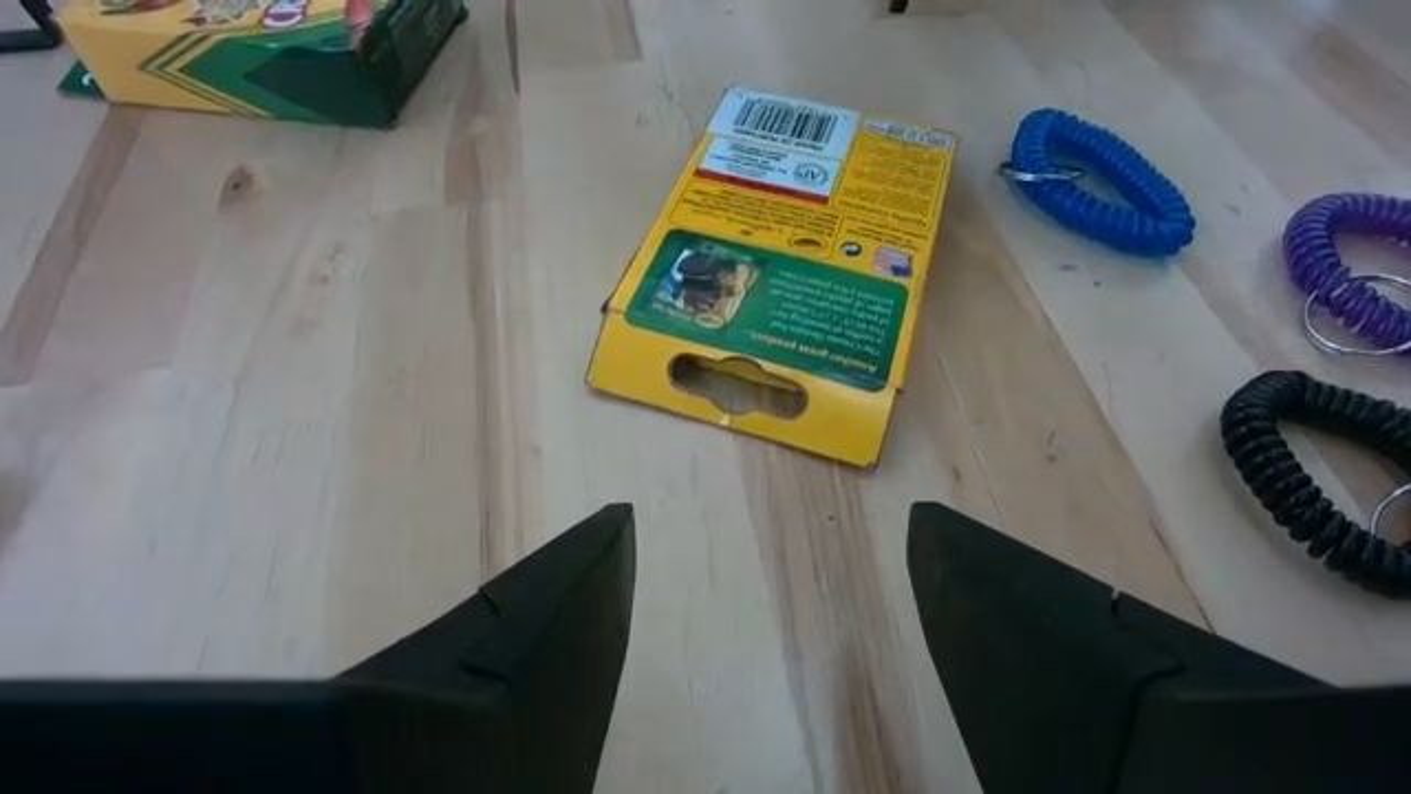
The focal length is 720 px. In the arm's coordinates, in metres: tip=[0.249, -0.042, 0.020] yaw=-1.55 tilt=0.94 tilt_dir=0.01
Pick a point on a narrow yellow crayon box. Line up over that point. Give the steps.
Narrow yellow crayon box: at (766, 296)
Spot straight below the gripper: (763, 602)
Gap right in the picture ≈ 0.003 m
Gap up in the picture ≈ 0.071 m
Picture right, in the arm's axes = (cos(yaw), sin(yaw)) = (cos(-1.55), sin(-1.55)) = (0.021, -1.000)
Picture up, in the arm's axes = (-sin(yaw), cos(yaw)) = (1.000, 0.021)
Move = gap right × picture right + gap up × picture up = 0.003 × (0.021, -1.000) + 0.071 × (1.000, 0.021) = (0.071, -0.002) m
Target = tip + move = (0.249, -0.042) + (0.071, -0.002) = (0.320, -0.044) m
Length of the move = √(0.071² + (-0.002)²) = 0.071 m
Lined up before the move (within 0.02 m)? 0.071 ≥ 0.02, so no
